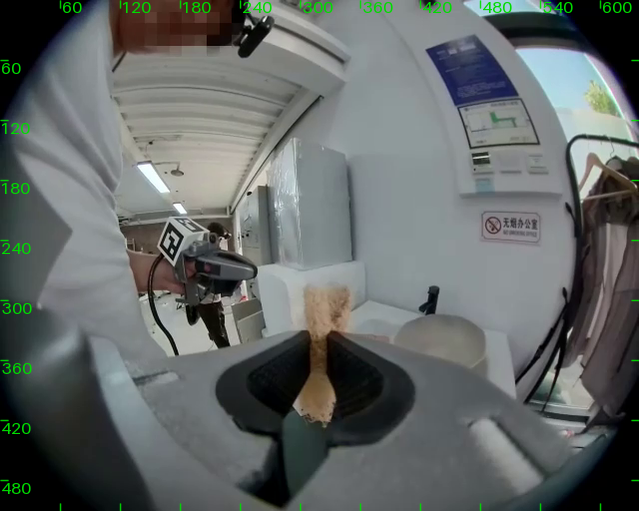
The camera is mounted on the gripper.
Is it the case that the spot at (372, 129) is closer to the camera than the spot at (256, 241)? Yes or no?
yes
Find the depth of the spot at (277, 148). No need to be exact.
68 inches
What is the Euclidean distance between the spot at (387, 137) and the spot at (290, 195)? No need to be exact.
24 inches
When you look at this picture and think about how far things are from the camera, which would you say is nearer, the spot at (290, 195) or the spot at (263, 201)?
the spot at (290, 195)
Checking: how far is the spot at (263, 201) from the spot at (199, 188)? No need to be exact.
132 inches
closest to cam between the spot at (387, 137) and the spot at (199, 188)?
the spot at (387, 137)
